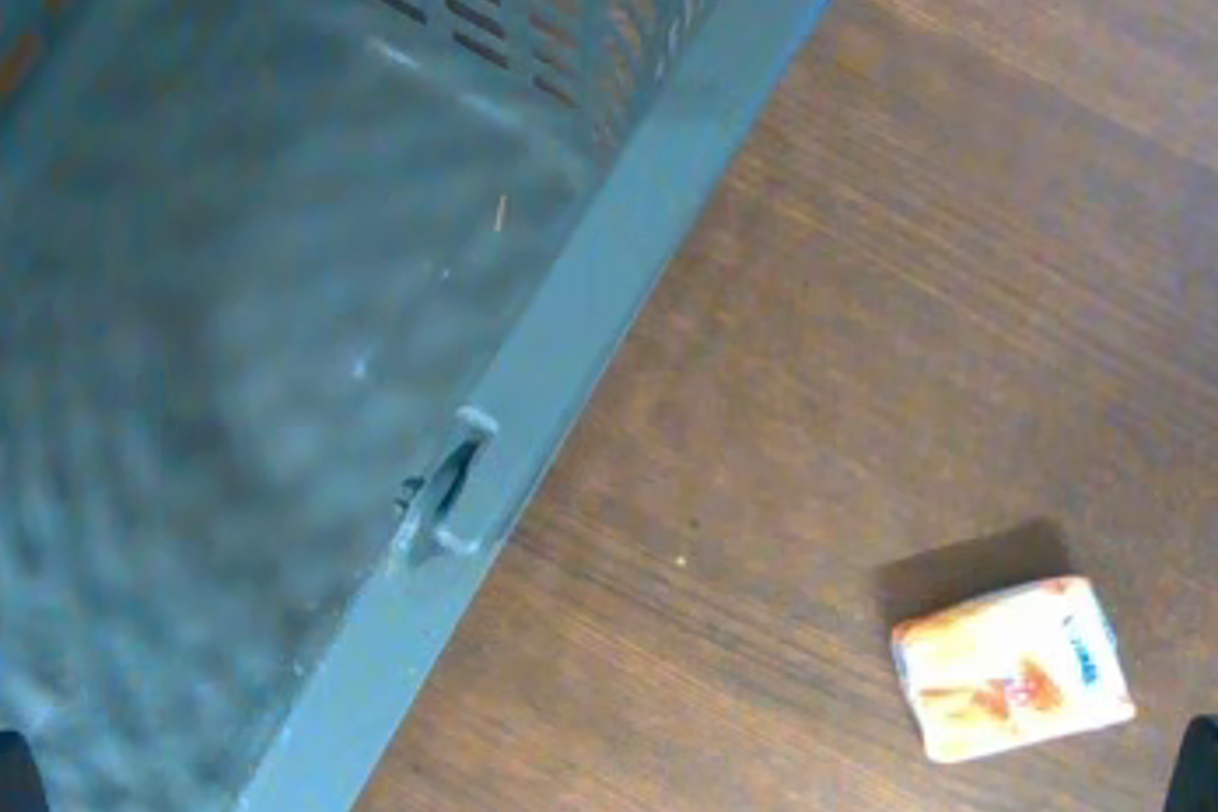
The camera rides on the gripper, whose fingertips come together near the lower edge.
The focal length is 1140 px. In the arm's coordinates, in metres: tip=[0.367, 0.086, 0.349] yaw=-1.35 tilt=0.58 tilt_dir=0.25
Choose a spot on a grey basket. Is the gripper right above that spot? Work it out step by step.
Grey basket: pixel (47, 456)
Where the gripper would land: (629, 588)
Error right in the picture ≈ -0.226 m
Error up in the picture ≈ 0.049 m
Picture right, in the arm's axes = (cos(yaw), sin(yaw)) = (cos(-1.35), sin(-1.35)) = (0.219, -0.976)
Picture up, in the arm's axes = (-sin(yaw), cos(yaw)) = (0.976, 0.219)
Move = error right × picture right + error up × picture up = -0.226 × (0.219, -0.976) + 0.049 × (0.976, 0.219) = (-0.002, 0.231) m
Target = tip + move = (0.367, 0.086) + (-0.002, 0.231) = (0.365, 0.317) m
Distance to move = √((-0.002)² + 0.231²) = 0.231 m
Lined up (within 0.02 m)? 0.231 ≥ 0.02, so no
